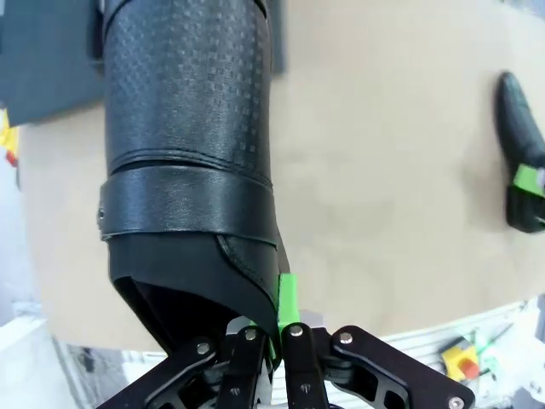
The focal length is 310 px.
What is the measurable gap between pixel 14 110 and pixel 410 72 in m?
0.616

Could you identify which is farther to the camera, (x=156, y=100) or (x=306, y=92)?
(x=306, y=92)

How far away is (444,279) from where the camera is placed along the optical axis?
1.465 ft

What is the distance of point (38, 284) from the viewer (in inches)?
17.06

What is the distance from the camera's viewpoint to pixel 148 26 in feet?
0.289

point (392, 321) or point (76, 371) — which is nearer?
point (392, 321)

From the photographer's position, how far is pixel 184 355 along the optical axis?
0.094 m

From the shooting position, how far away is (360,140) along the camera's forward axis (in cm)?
42.3

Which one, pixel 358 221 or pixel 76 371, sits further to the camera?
pixel 76 371

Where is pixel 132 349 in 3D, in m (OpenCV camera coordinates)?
(-0.237, 0.235, 0.446)

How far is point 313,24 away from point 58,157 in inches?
17.81

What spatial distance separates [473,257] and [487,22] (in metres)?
0.442

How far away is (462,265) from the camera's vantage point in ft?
1.461

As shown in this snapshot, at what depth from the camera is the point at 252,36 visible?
10.1cm

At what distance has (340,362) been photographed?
0.092 metres

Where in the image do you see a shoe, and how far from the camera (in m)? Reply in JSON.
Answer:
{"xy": [187, 127], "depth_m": 0.091}

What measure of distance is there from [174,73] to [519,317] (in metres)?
0.882

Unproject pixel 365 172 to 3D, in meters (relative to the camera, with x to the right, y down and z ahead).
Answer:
(0.132, -0.053, 0.428)
